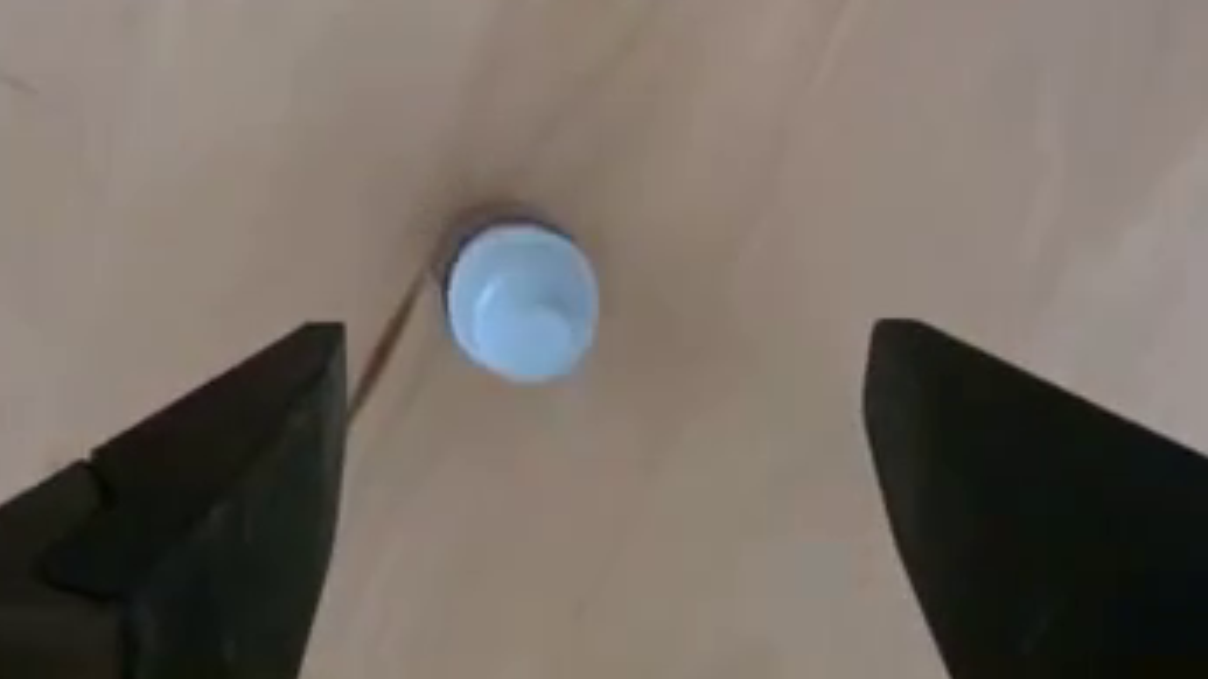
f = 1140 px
The estimated width of the very small white-capped bottle is 1.8 cm.
Seen from the camera, the very small white-capped bottle lies at a depth of 13.0 cm.
